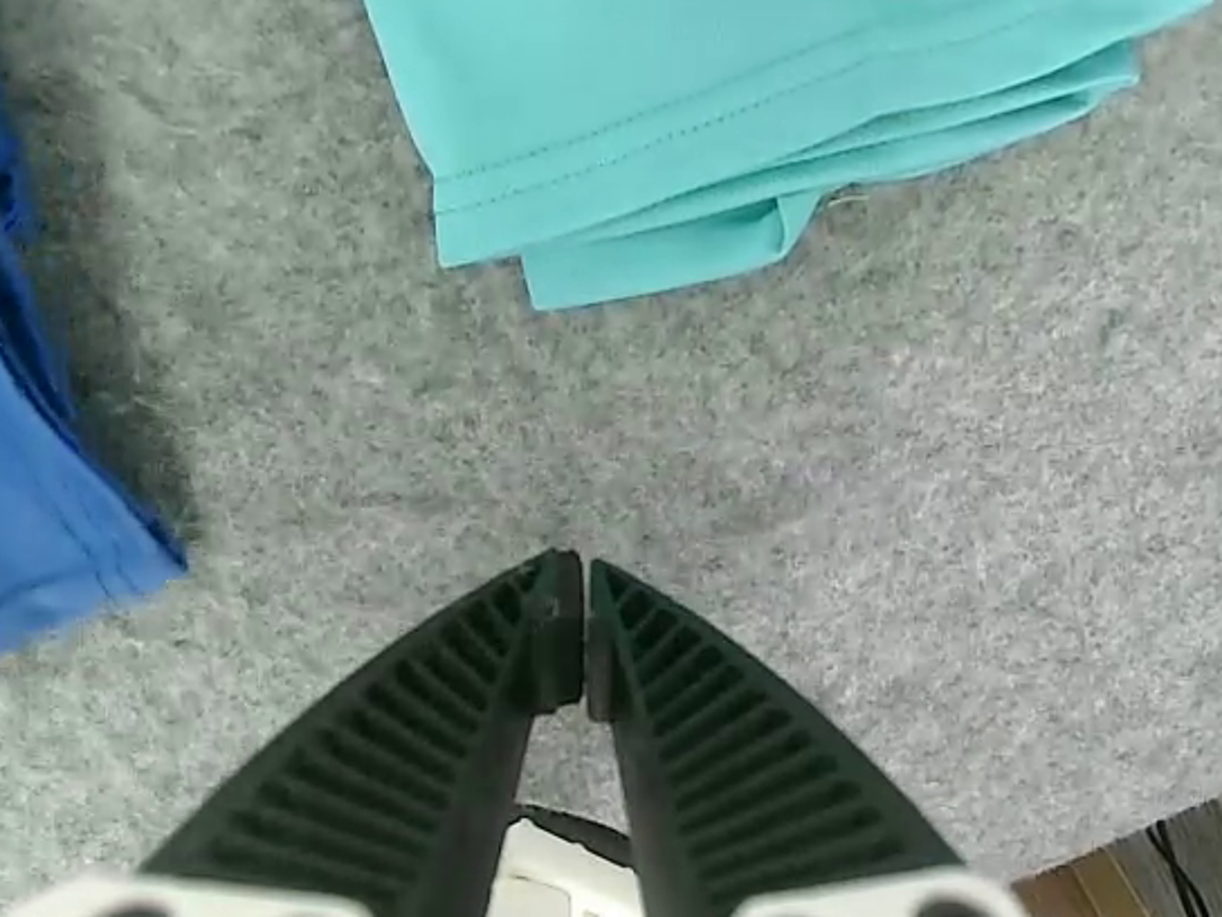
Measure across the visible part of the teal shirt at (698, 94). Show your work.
True span ≈ 13.7 cm
Opposite edges: (396, 94), (1108, 94)
Span in pixels = 1108 − 396 = 712 px
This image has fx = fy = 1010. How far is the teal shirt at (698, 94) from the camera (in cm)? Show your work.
Depth = focal length × true span ÷ span in pixels = 1010 × 13.7 ÷ 712 = 19.4 cm
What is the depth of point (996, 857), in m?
0.280
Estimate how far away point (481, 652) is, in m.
0.113
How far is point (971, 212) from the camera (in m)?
0.225
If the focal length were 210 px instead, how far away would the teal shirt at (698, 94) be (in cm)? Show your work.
Depth = focal length × true span ÷ span in pixels = 210 × 13.7 ÷ 712 = 4.0 cm
